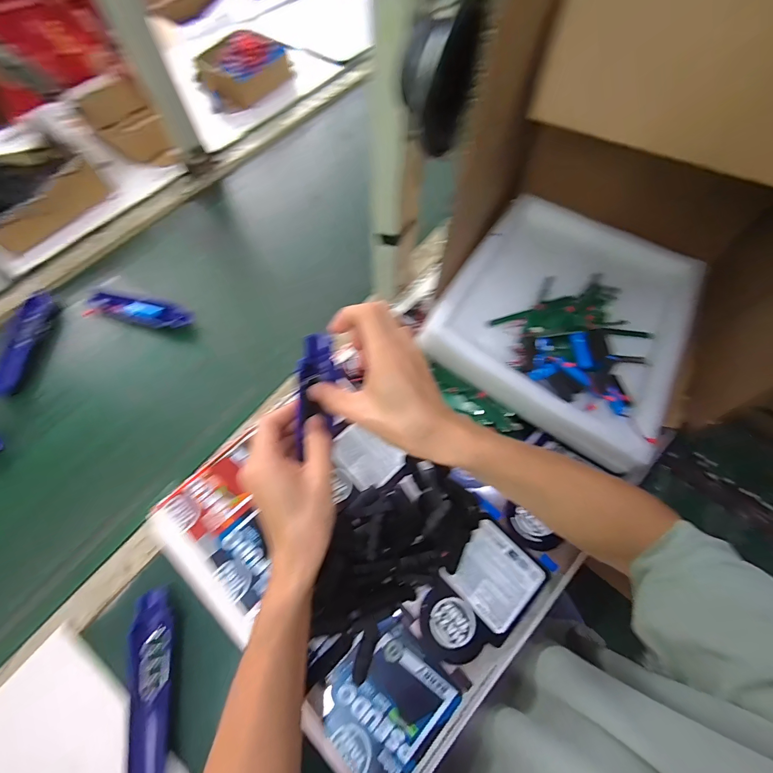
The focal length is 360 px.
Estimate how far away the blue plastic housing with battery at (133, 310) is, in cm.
53.6
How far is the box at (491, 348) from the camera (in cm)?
48.5
